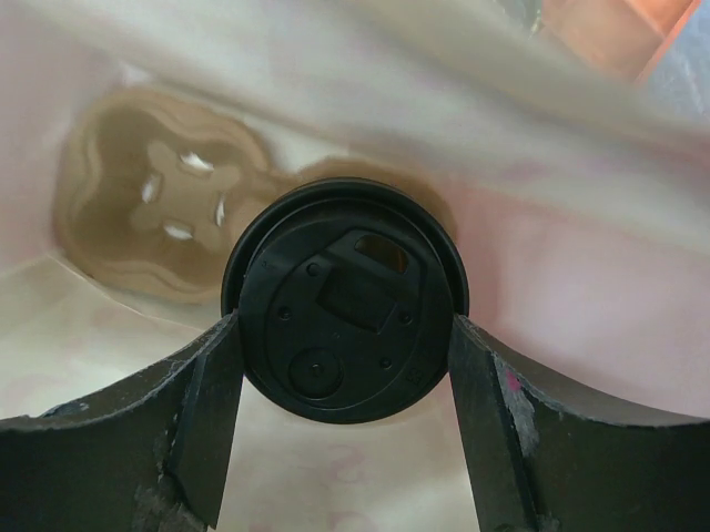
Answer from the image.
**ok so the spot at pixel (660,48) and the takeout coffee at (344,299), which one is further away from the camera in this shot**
The spot at pixel (660,48)

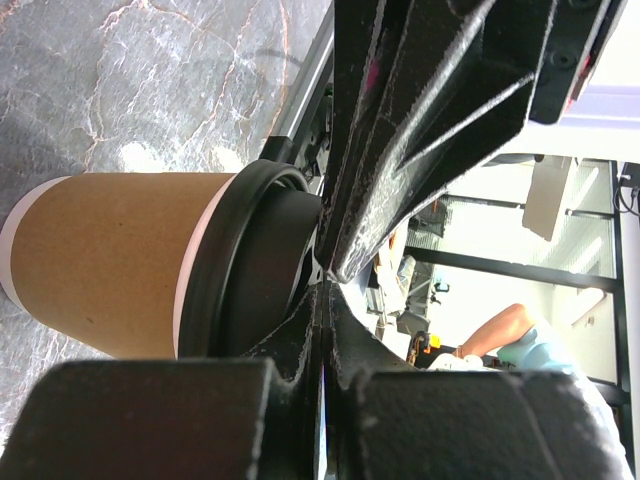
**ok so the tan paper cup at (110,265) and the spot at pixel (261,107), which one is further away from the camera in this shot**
The spot at pixel (261,107)

